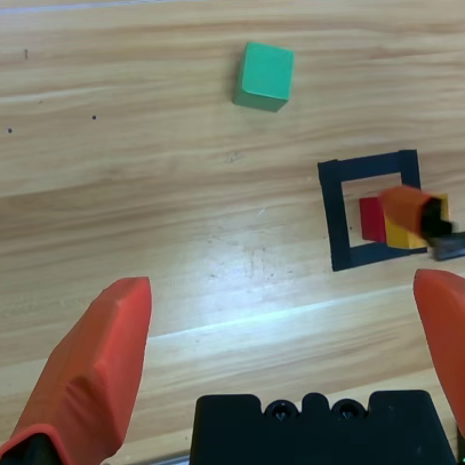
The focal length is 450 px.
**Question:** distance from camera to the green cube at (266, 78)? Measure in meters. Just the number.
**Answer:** 0.360

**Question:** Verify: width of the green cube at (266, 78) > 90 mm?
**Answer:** no

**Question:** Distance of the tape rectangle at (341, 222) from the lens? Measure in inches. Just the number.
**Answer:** 16.8

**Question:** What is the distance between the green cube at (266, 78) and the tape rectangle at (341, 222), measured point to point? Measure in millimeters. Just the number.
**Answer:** 147

